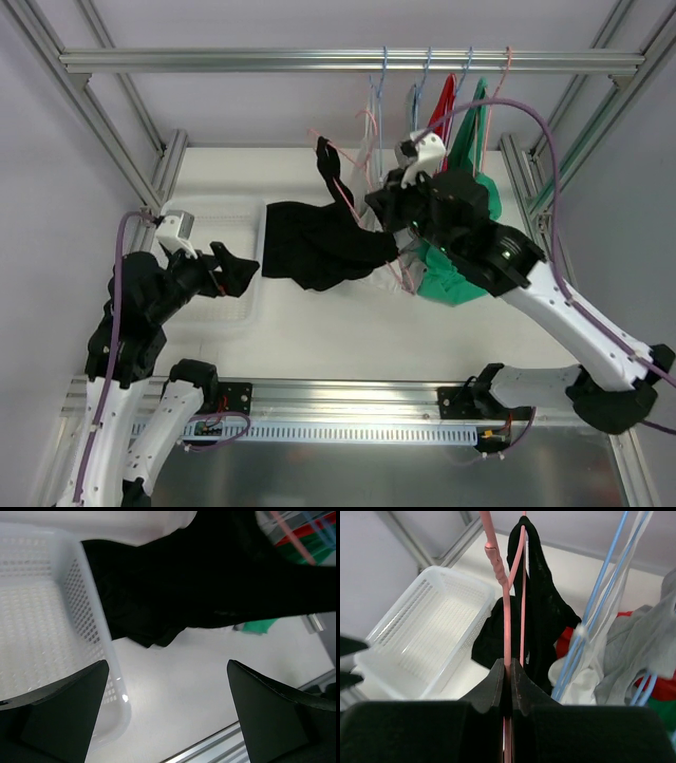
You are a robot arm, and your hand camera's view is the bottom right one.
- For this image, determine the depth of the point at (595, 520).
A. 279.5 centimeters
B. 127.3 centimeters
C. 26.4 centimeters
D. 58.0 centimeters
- D. 58.0 centimeters
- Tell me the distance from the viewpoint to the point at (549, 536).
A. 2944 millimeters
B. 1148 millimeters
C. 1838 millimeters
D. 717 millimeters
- D. 717 millimeters
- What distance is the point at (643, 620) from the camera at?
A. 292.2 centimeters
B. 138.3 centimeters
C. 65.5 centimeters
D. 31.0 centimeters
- D. 31.0 centimeters
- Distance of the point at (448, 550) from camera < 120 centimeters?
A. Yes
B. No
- A. Yes
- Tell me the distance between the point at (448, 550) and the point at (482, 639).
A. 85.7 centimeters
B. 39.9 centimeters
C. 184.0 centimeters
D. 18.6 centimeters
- B. 39.9 centimeters
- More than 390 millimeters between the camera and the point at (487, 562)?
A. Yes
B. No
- A. Yes
